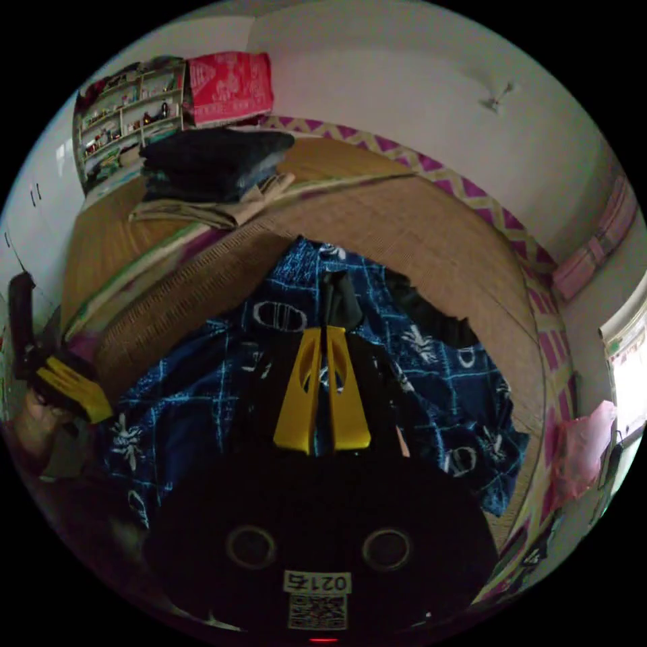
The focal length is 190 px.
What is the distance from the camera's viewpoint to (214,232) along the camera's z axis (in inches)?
16.31

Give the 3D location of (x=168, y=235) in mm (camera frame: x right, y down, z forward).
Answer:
(-425, -257, 377)

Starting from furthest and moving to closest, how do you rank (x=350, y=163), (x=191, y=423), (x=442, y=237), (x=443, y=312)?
(x=350, y=163), (x=442, y=237), (x=443, y=312), (x=191, y=423)

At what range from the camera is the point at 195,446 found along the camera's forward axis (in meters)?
0.201

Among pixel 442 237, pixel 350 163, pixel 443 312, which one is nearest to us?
pixel 443 312

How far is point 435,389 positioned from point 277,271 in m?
0.376

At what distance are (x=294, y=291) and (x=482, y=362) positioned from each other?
44.8cm

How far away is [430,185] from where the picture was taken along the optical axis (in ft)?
3.833

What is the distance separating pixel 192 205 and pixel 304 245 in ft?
1.199

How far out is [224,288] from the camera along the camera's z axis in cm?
33.9

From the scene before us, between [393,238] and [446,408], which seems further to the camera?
[393,238]

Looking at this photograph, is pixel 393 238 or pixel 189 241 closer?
pixel 189 241

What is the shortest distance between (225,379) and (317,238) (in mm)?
389

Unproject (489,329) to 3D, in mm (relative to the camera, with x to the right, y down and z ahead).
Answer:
(495, -2, 449)

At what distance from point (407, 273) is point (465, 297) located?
0.216 meters

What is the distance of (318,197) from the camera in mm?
587

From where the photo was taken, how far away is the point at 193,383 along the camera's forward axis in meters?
0.238

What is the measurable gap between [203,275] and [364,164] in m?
1.318

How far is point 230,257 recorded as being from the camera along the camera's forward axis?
0.381 m

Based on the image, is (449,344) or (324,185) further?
(324,185)

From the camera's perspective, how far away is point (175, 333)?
278mm

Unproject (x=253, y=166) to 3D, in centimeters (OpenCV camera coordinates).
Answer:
(-17.6, -40.7, 35.2)

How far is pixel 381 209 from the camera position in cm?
64.1
